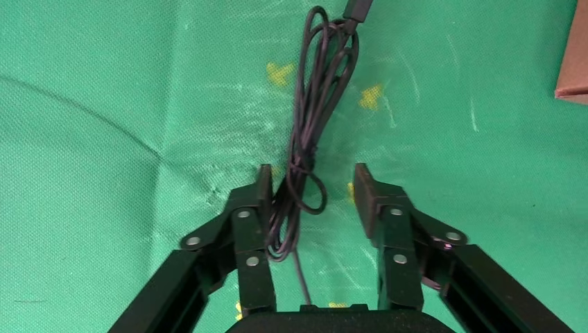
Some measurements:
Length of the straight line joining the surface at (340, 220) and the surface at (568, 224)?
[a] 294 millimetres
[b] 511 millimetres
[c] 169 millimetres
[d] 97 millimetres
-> c
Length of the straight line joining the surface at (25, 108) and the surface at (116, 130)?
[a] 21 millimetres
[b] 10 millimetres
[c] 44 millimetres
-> c
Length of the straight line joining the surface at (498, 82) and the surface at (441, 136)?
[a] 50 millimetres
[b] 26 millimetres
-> a
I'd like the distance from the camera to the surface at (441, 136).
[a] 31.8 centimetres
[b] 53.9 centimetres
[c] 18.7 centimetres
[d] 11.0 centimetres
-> c
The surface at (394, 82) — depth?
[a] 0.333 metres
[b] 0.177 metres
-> b
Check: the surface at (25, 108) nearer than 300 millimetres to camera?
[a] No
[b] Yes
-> b
